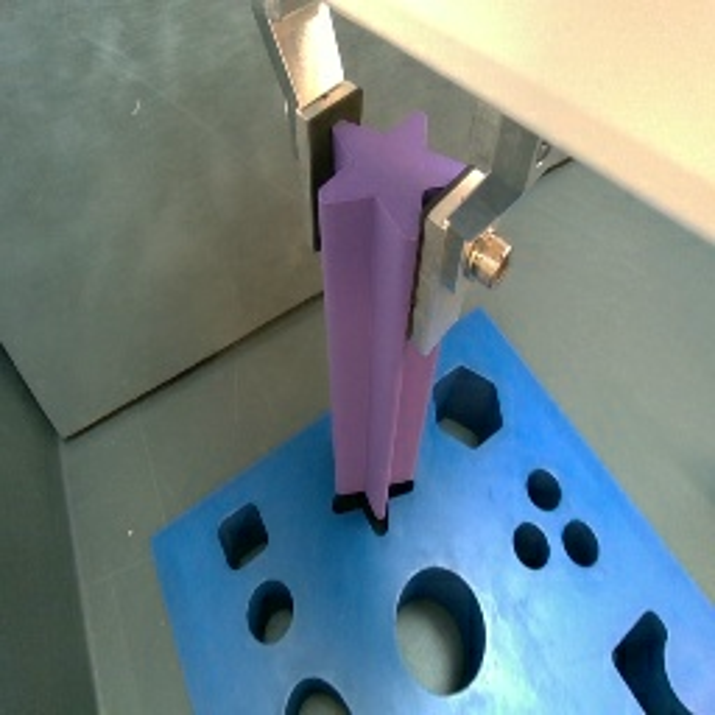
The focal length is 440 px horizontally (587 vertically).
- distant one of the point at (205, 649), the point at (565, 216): The point at (565, 216)
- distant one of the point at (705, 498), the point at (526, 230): The point at (526, 230)
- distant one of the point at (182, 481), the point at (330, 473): The point at (182, 481)
